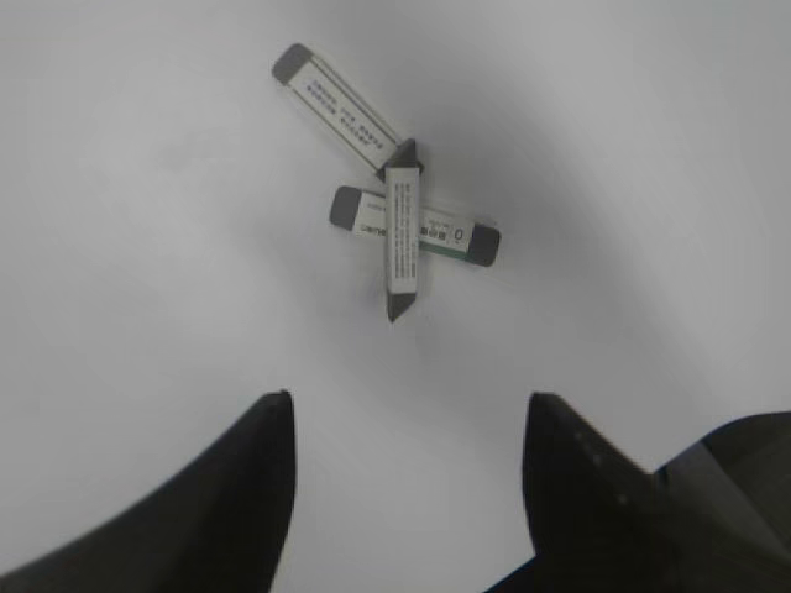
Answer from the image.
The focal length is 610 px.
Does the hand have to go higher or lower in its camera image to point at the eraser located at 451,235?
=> Up, in the image.
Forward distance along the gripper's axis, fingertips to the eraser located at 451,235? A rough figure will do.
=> It's 10 cm.
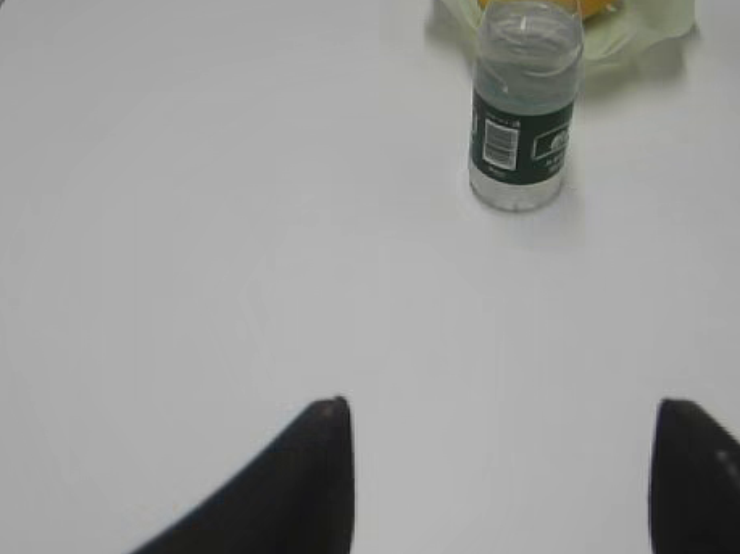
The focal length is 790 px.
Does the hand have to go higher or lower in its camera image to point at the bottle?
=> Up, in the image.
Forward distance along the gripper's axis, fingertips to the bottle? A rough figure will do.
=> It's 31 cm.
